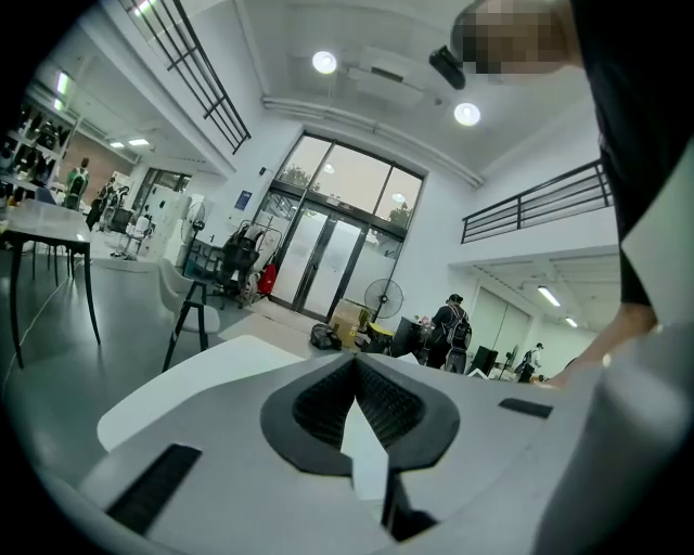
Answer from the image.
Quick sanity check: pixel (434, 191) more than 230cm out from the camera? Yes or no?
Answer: Yes.
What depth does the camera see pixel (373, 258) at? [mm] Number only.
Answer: 3663
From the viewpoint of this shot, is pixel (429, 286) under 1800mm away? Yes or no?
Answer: No.
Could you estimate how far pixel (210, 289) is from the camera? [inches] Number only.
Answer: 92.0
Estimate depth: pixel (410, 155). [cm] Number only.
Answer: 344.8
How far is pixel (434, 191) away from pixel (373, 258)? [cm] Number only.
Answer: 231.6
